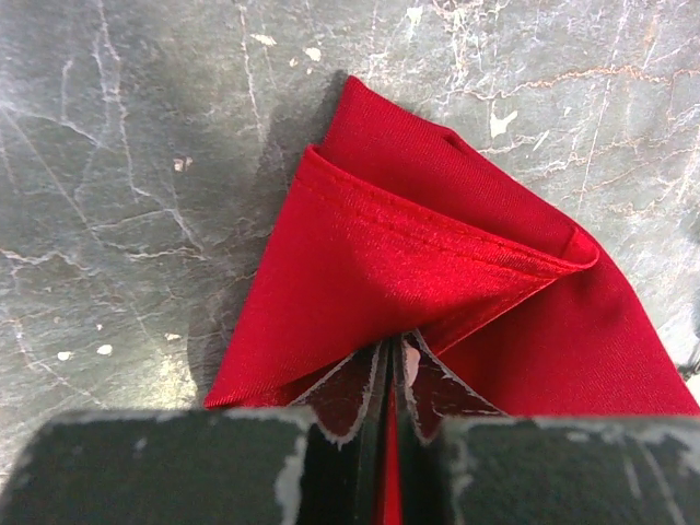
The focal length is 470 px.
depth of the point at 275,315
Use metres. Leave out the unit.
0.111
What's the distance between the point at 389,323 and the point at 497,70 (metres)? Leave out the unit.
0.074
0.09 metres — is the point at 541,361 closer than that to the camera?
no
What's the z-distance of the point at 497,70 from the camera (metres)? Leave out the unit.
0.125
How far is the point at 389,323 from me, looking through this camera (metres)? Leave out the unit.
0.116
